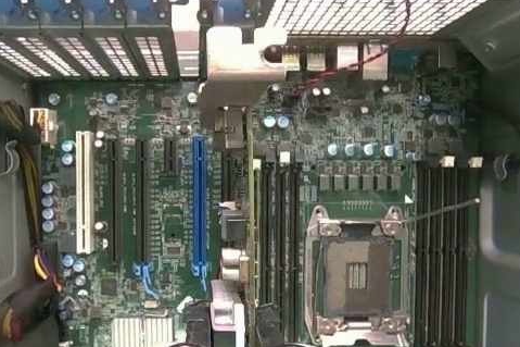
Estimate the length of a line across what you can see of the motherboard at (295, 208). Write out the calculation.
True span: about 29.6 cm
Edges: (42, 215), (452, 205)
Span in the image = sqrt((452 - 42)^2 + (215 - 205)^2) = 410 px
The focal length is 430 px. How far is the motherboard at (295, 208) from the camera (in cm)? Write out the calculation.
Distance = focal length * true span / span in the image = 430 * 29.6 / 410 = 31.0 cm
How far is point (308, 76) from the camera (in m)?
0.305
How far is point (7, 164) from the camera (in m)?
0.271
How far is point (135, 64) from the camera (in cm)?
26.9
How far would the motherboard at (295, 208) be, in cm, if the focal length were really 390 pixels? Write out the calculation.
Distance = focal length * true span / span in the image = 390 * 29.6 / 410 = 28.2 cm
